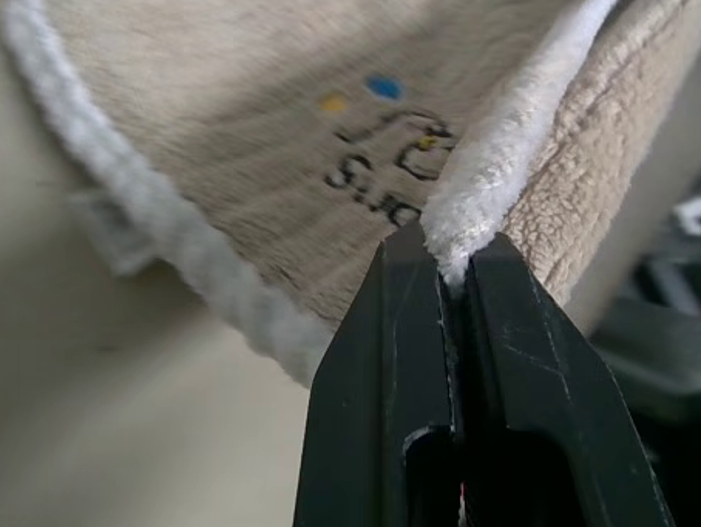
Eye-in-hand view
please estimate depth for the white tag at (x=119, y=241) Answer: 14.2 centimeters.
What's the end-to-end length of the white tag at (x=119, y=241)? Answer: 2.4 centimeters.
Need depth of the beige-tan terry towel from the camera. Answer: 22.7 centimeters.
